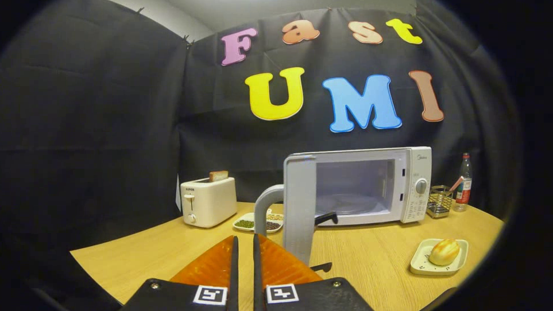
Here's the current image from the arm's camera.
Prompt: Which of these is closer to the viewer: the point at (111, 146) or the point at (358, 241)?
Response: the point at (358, 241)

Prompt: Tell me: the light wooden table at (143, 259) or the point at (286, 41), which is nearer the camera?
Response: the light wooden table at (143, 259)

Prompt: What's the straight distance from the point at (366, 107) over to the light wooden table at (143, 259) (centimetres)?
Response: approximately 100.8 cm

